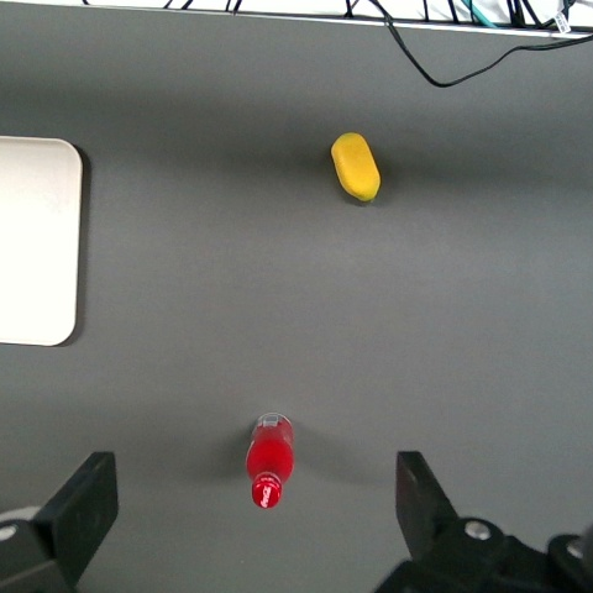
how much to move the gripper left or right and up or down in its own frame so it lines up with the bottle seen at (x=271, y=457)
The gripper should go 0.003 m to the left and 0.159 m down.

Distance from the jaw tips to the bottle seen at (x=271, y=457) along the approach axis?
0.326 m more.

